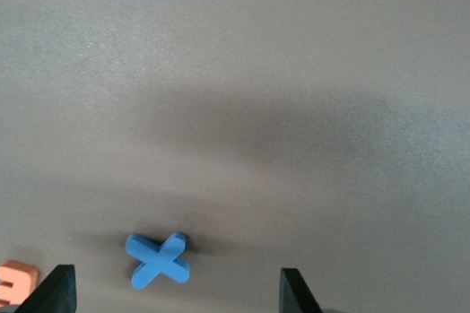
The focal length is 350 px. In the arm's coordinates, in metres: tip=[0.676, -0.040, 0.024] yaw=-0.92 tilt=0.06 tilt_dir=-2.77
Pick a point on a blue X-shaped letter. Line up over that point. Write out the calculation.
Blue X-shaped letter: at (159, 259)
Going straight down, the gripper lands at: (181, 263)
Gap right in the image ≈ -0.012 m
Gap up in the image ≈ 0.003 m
Image right, in the arm's axes = (cos(yaw), sin(yaw)) = (cos(-0.92), sin(-0.92)) = (0.606, -0.796)
Image up, in the arm's axes = (-sin(yaw), cos(yaw)) = (0.796, 0.606)
Move = gap right × image right + gap up × image up = -0.012 × (0.606, -0.796) + 0.003 × (0.796, 0.606) = (-0.005, 0.011) m
New position = tip + move = (0.676, -0.040) + (-0.005, 0.011) = (0.671, -0.029) m
Distance to move = √((-0.005)² + 0.011²) = 0.012 m
Already lined up (within 0.02 m)? 0.012 < 0.02, so yes
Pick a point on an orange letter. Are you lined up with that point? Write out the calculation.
Orange letter: at (12, 282)
Going straight down, the gripper lands at: (181, 263)
Gap right in the image ≈ -0.094 m
Gap up in the image ≈ -0.011 m
Image right, in the arm's axes = (cos(yaw), sin(yaw)) = (cos(-0.92), sin(-0.92)) = (0.606, -0.796)
Image up, in the arm's axes = (-sin(yaw), cos(yaw)) = (0.796, 0.606)
Move = gap right × image right + gap up × image up = -0.094 × (0.606, -0.796) + (-0.011) × (0.796, 0.606) = (-0.066, 0.068) m
New position = tip + move = (0.676, -0.040) + (-0.066, 0.068) = (0.610, 0.028) m
Distance to move = √((-0.066)² + 0.068²) = 0.095 m
Lined up (within 0.02 m)? 0.095 ≥ 0.02, so no
